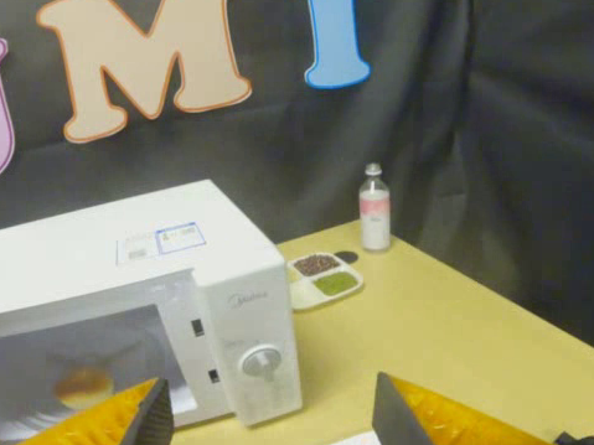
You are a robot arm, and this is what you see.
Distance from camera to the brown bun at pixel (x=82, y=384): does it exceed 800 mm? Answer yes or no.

no

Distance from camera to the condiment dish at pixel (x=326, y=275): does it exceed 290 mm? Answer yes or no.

yes

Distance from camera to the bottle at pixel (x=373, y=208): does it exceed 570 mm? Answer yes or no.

yes

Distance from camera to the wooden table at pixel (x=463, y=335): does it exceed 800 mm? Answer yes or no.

no

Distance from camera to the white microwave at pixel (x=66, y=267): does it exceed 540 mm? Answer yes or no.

no

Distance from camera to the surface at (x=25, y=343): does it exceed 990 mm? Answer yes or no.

no

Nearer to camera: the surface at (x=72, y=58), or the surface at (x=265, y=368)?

the surface at (x=265, y=368)

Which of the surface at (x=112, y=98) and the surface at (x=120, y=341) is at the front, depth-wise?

the surface at (x=120, y=341)

